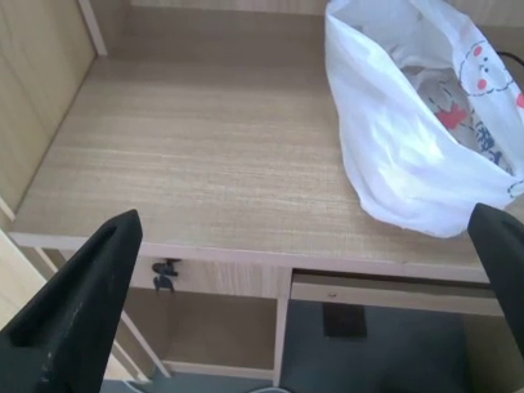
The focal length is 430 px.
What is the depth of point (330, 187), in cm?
50.7
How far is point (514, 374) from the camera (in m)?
0.880
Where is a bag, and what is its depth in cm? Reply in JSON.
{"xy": [446, 139], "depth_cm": 37.6}
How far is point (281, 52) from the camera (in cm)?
65.6
